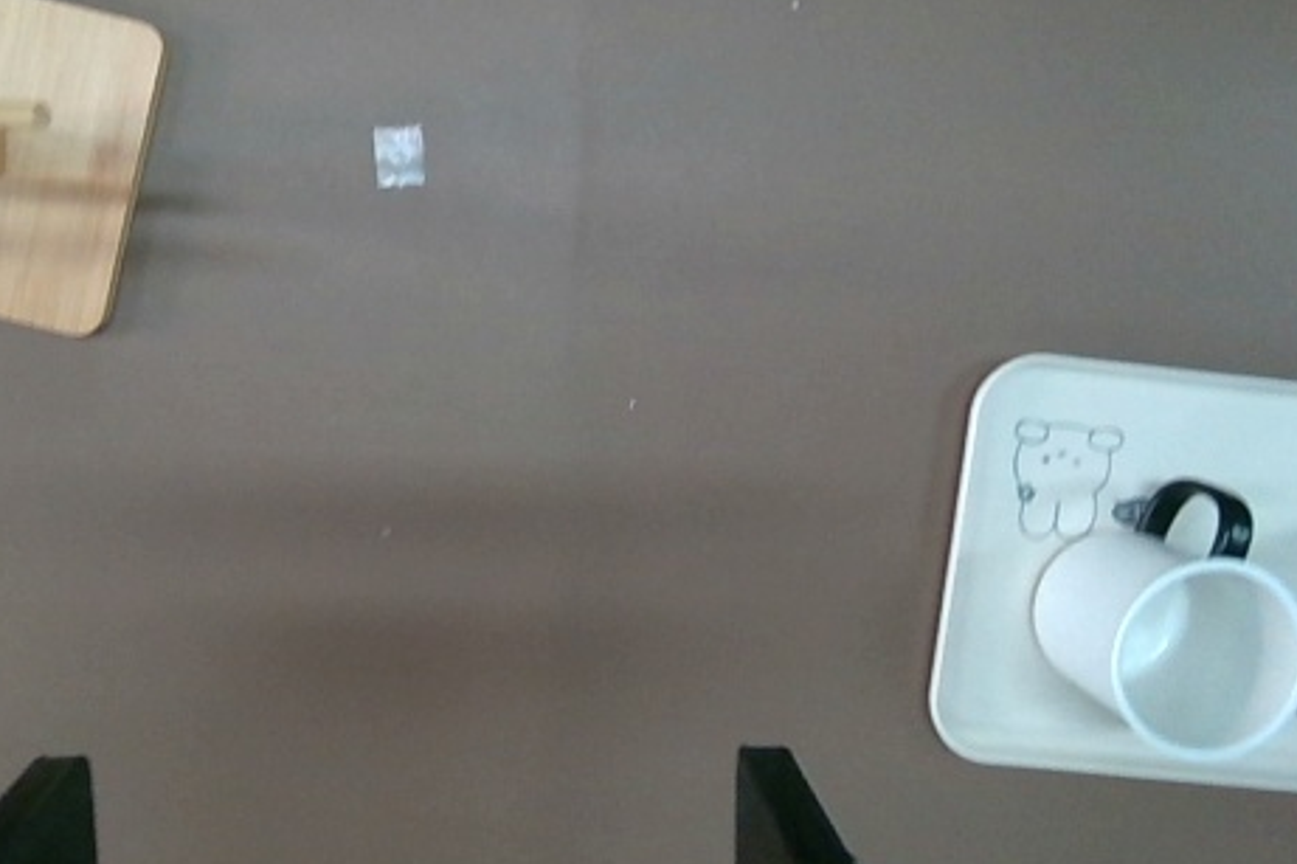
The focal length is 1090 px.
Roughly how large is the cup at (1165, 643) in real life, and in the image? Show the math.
Real span ≈ 9.8 cm
Opposite edges: (1088, 692), (1274, 575)
Apparent span = √((1274 − 1088)² + (692 − 575)²) = 220 px
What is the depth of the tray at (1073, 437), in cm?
59.3
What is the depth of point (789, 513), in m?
0.575
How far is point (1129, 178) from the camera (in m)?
0.568
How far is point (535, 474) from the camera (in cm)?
56.9
